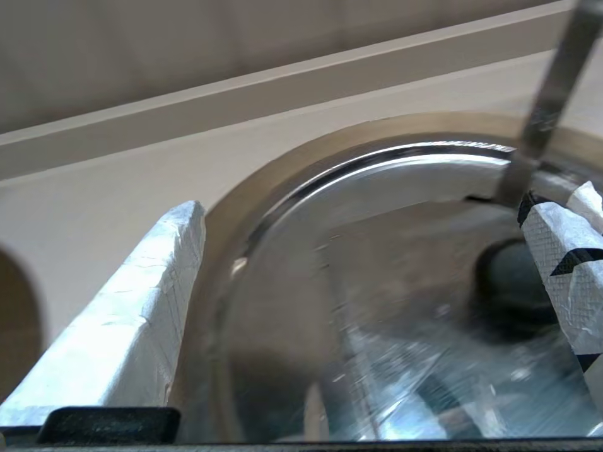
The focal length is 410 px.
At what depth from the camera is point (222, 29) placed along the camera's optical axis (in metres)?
0.282

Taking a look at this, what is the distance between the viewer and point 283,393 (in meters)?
0.175

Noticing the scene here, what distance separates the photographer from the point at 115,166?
0.990 ft

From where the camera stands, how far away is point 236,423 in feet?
0.563

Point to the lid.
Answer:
(368, 282)

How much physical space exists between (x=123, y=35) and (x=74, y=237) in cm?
13.6

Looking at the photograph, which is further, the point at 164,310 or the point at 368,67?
the point at 368,67

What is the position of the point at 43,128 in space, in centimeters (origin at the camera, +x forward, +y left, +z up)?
(30.5, 18.5, 7.0)

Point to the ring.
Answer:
(253, 181)

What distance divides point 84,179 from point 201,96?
101 millimetres

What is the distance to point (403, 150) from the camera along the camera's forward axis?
0.837 feet

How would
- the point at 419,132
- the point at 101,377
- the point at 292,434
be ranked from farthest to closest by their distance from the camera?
the point at 419,132 > the point at 292,434 > the point at 101,377

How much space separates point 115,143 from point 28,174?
0.070m

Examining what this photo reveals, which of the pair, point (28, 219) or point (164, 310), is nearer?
point (164, 310)

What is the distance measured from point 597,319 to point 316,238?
15.5cm

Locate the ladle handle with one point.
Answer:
(556, 93)

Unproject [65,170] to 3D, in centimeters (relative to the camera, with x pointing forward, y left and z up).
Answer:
(30.9, 17.1, 4.0)

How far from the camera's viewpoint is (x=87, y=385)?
2.63 inches

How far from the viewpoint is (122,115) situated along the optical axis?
0.973 ft

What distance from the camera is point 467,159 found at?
24.3 centimetres
